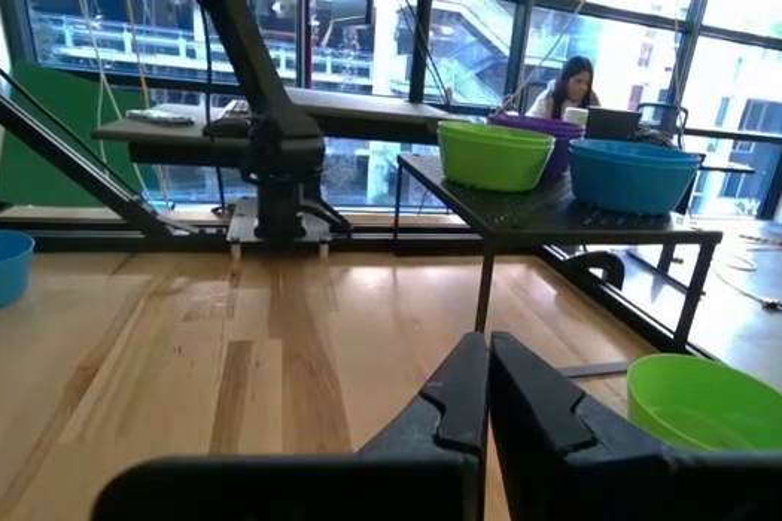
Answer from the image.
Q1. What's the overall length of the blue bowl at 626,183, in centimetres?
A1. 10.4 centimetres.

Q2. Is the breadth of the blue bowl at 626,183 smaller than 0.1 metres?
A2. Yes.

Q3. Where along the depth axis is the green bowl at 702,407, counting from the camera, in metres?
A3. 0.386 metres.

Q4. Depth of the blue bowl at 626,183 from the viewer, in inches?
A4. 16.9 inches.

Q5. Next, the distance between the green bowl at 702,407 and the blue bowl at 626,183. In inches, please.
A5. 7.8 inches.

